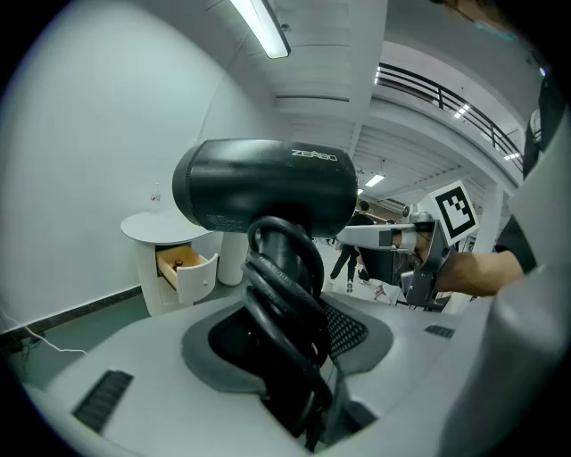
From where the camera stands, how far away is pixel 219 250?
5.491 feet

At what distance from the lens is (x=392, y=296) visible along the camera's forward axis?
1587 millimetres

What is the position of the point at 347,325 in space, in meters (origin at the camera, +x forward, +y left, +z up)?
(0.066, -0.037, -0.057)

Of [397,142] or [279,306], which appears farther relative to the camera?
[397,142]

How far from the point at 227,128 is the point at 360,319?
1679mm

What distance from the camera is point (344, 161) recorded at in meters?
0.097

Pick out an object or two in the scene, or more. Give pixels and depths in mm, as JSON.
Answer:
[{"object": "open drawer", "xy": [183, 269], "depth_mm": 491}]

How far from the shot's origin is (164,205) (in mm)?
870

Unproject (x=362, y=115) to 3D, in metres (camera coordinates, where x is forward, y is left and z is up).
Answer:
(1.303, -1.005, 1.473)

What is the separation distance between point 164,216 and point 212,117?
97.9 centimetres

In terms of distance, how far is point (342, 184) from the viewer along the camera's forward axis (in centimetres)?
9.4

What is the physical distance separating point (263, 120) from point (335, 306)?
2197mm

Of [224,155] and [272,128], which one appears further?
[272,128]

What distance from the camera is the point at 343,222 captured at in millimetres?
104

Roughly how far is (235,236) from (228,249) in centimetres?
16.0

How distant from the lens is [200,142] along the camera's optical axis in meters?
0.960

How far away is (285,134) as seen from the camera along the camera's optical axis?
225.1cm

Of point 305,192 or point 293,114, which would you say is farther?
point 293,114
